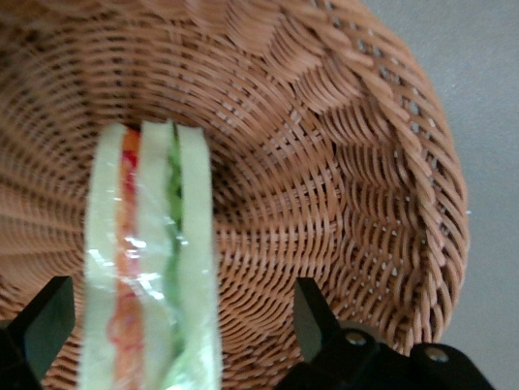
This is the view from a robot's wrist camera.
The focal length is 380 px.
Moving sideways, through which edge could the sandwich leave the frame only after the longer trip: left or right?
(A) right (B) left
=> (A)
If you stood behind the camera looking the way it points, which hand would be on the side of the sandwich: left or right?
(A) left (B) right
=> (A)
